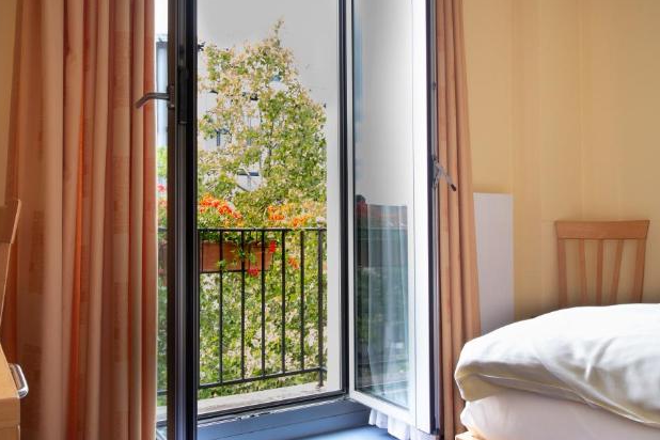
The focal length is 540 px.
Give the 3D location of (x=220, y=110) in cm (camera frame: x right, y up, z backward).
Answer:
(-81, 80, -388)

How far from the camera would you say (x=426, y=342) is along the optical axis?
7.77ft

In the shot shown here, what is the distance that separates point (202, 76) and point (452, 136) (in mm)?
1869

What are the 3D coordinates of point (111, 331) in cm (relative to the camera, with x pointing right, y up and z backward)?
(-77, -39, -182)

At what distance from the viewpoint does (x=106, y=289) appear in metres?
1.83

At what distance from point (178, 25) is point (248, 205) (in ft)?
8.03

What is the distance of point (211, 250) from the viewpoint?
3407 mm

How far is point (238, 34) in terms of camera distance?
9.59ft

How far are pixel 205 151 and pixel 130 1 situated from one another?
2.00 m

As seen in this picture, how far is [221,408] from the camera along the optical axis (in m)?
2.60

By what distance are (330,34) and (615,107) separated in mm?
1699

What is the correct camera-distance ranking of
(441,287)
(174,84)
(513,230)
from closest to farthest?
(174,84) < (441,287) < (513,230)

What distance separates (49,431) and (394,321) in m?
1.56

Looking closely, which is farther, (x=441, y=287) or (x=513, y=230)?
(x=513, y=230)

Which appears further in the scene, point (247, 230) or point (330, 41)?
point (247, 230)

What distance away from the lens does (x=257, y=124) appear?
3.99 meters

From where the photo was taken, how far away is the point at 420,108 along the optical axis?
2409 mm

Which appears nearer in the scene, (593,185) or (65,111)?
(65,111)

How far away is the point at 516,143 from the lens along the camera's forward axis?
3.22m

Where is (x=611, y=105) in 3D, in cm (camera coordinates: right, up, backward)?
(161, 66, -326)

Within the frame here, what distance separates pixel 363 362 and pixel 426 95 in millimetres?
1341

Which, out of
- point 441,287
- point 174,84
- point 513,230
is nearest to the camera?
point 174,84

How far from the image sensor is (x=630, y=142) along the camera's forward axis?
3.17m
